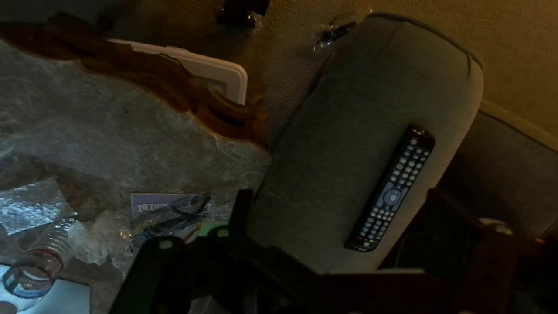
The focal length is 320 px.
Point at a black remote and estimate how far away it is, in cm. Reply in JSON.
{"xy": [415, 146], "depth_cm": 44.4}
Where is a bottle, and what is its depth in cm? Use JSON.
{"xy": [29, 277], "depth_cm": 47.2}
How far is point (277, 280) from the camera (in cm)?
8.4
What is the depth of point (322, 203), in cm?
50.2
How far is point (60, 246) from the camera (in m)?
0.528
